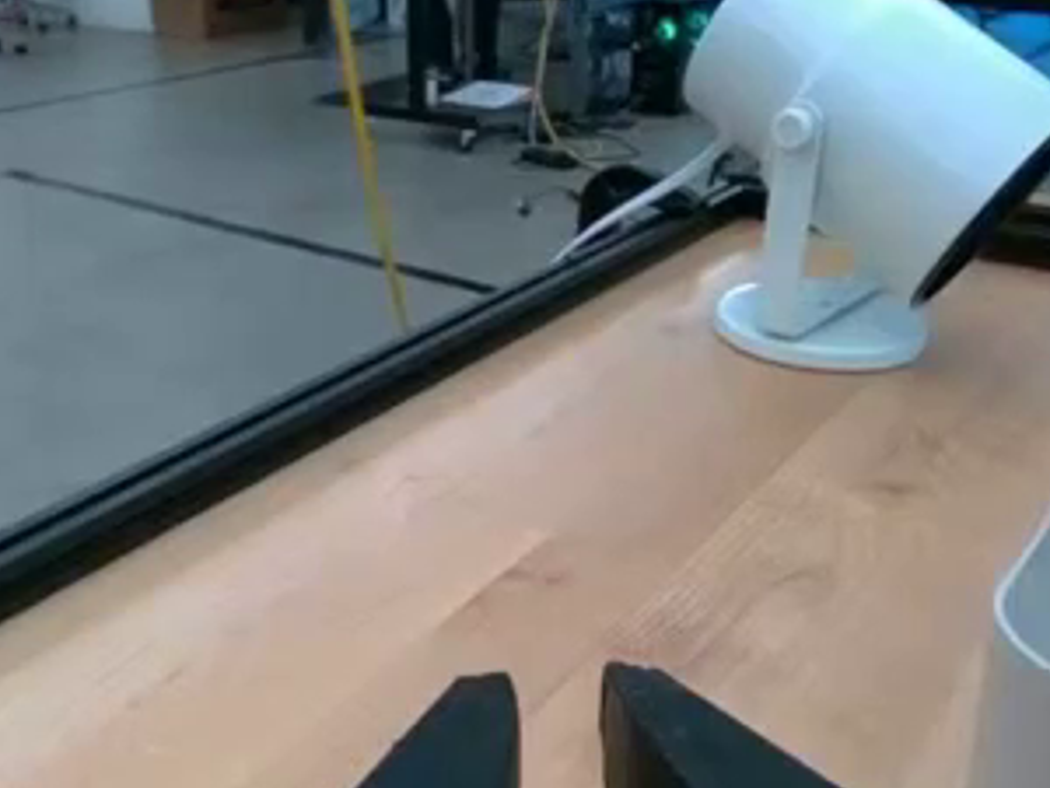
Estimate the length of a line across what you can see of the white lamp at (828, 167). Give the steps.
Real size ≈ 16.9 cm
Opposite edges: (718, 321), (943, 8)
Apparent size = √((943 − 718)² + (321 − 8)²) = 385 px
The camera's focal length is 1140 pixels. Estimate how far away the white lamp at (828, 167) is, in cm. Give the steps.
Distance = focal length × real size ÷ apparent size = 1140 × 16.9 ÷ 385 = 50.0 cm
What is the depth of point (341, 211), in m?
3.340
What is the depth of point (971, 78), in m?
0.470
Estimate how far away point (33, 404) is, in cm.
225.6
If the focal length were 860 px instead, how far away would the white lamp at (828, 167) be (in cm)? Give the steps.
Distance = focal length × real size ÷ apparent size = 860 × 16.9 ÷ 385 = 37.8 cm
